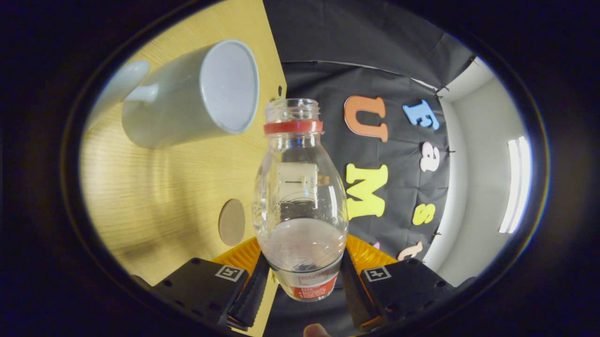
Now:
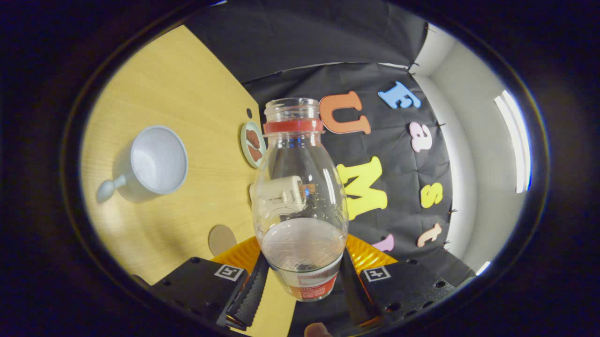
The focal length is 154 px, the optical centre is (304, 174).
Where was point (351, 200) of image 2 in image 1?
[352, 201]
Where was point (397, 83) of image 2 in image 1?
[423, 102]
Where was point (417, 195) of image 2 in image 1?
[411, 211]
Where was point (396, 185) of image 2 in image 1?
[395, 197]
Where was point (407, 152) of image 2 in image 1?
[414, 168]
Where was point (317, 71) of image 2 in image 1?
[352, 70]
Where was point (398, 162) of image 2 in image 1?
[403, 176]
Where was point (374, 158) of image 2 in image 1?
[383, 166]
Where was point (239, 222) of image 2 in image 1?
[247, 202]
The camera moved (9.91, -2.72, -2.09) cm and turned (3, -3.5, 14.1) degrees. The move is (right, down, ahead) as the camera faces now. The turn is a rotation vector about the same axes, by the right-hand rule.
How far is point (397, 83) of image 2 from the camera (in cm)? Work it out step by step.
In image 1: (423, 102)
Lens distortion: too large to triangulate
Estimated depth ≈ 90.2 cm
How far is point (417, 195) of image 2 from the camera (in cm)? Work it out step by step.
In image 1: (411, 211)
Lens distortion: too large to triangulate
Estimated depth ≈ 86.5 cm
